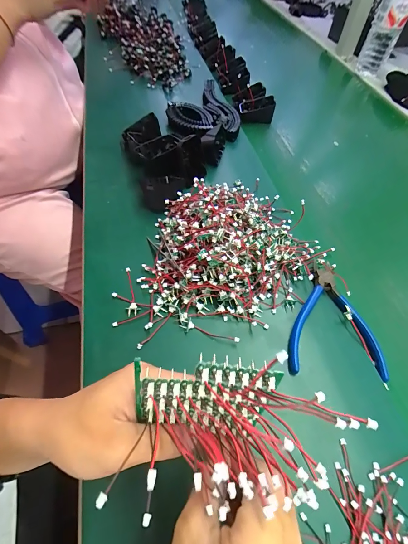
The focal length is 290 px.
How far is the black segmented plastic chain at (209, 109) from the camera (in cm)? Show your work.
Edge pixels: (168, 105), (237, 137)
True span parallel to the image plane ≈ 15.1 cm
Span in the image = √((237 - 168)² + (137 - 105)²) = 76 px
Depth = focal length · true span / span in the image = 290 · 15.1 / 76 = 57.6 cm
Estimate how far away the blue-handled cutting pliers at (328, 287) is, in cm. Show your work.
Edge pixels: (314, 261), (388, 387)
True span parallel to the image plane ≈ 16.7 cm
Span in the image = √((388 - 314)² + (387 - 261)²) = 146 px
Depth = focal length · true span / span in the image = 290 · 16.7 / 146 = 33.2 cm
